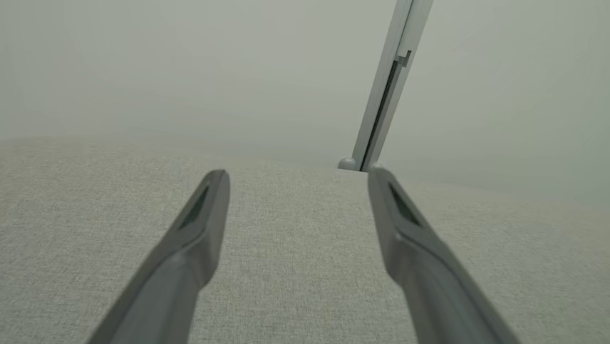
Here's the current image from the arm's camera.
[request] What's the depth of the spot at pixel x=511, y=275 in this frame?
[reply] 32.1cm
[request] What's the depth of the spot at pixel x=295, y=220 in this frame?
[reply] 33.1cm
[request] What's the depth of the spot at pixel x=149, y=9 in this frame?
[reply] 61.6cm
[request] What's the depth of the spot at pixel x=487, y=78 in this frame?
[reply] 72.8cm
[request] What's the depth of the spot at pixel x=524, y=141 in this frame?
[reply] 80.8cm
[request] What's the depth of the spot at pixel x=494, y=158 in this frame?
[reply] 82.5cm
